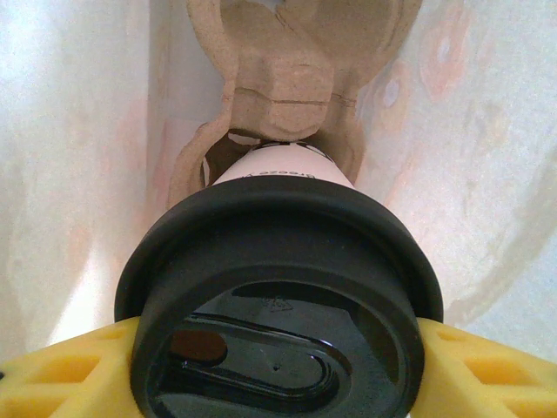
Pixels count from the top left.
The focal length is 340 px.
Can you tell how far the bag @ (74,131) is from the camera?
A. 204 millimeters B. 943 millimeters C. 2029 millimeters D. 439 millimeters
A

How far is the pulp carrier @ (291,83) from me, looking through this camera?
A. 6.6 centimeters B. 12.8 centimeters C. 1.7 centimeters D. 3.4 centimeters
B

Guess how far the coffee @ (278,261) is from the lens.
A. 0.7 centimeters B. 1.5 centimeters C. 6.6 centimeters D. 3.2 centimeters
C

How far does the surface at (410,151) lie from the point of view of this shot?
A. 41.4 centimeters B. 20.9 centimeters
B

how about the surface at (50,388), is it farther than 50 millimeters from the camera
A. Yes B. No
A

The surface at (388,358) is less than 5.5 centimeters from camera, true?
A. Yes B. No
B

